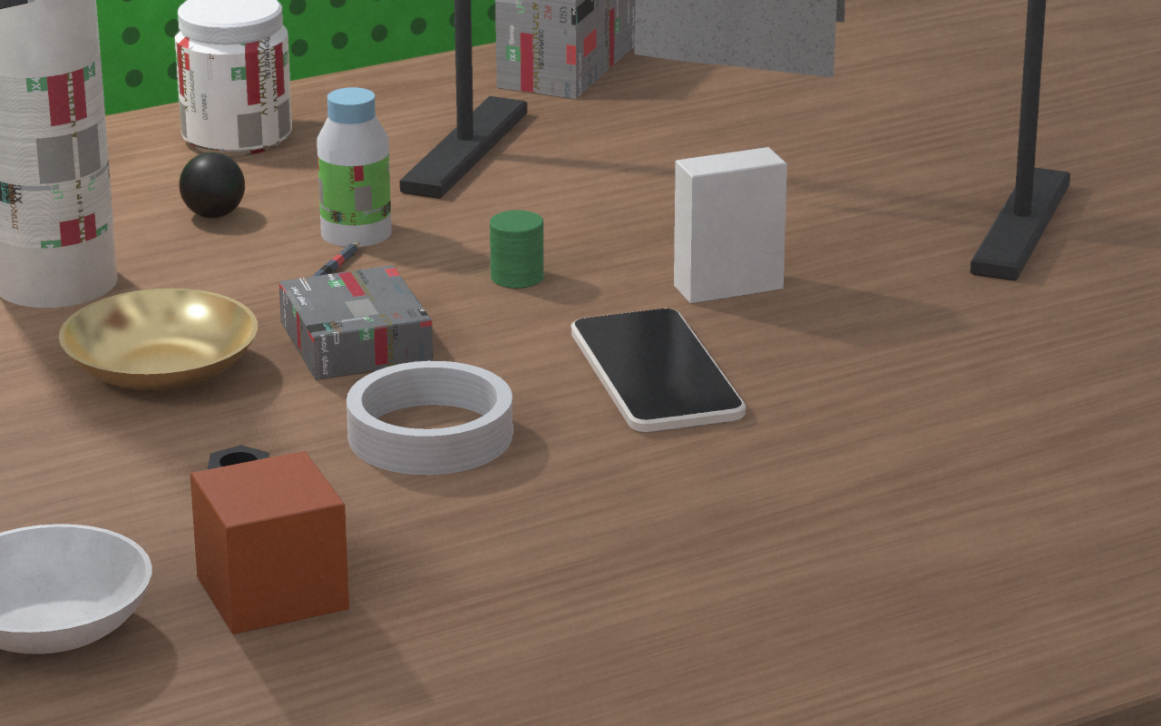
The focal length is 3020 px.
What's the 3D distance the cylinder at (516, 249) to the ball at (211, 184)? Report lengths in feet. 0.7
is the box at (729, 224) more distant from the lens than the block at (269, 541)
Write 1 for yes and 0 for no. 1
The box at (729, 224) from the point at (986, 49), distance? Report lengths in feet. 1.6
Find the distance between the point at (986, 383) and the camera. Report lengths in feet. 5.8
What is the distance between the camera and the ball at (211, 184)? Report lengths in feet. 6.4
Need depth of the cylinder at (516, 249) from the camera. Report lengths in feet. 6.1
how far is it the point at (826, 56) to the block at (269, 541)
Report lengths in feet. 2.0
